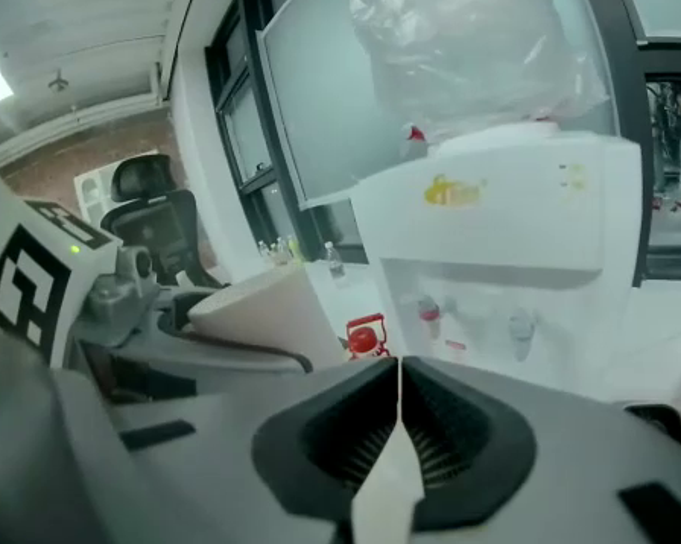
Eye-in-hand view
does the taps at (430, 309) exceed 0.2 meters in distance from the camera
Return a boolean. True
What's the distance to the spot at (345, 225) from the camera position? Looks like 1.422 meters.
Compared with the spot at (544, 357), is the spot at (239, 187) closer to the camera? Return a boolean. False
How far is the spot at (292, 306) from where the picture was taken? Somewhere near 0.136 meters.
